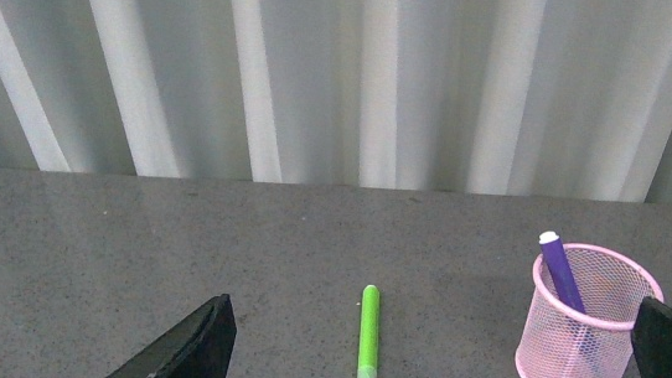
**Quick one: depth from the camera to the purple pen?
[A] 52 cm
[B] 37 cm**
B

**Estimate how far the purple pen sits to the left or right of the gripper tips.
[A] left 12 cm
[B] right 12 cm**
B

